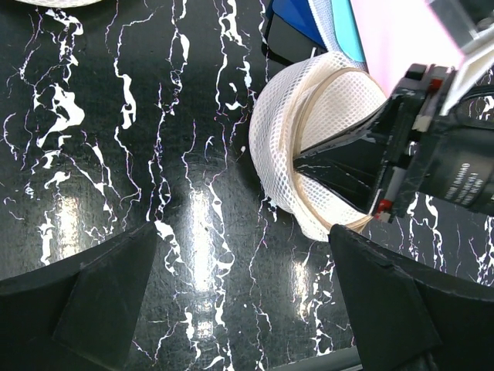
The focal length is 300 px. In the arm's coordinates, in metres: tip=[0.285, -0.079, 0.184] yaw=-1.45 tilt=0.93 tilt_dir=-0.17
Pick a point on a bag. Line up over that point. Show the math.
Bag: at (309, 116)
Spot straight below the gripper: (184, 207)
Gap right in the picture: about 0.102 m
Gap up in the picture: about 0.088 m
Picture right, in the arm's axes = (cos(yaw), sin(yaw)) = (cos(-1.45), sin(-1.45)) = (0.121, -0.993)
Picture up, in the arm's axes = (-sin(yaw), cos(yaw)) = (0.993, 0.121)
Move = gap right * picture right + gap up * picture up = 0.102 * (0.121, -0.993) + 0.088 * (0.993, 0.121) = (0.100, -0.091) m
Target = tip + move = (0.285, -0.079) + (0.100, -0.091) = (0.385, -0.170) m
Distance to move = sqrt(0.100^2 + (-0.091)^2) = 0.135 m
Lined up already (within 0.02 m)? 0.135 >= 0.02, so no
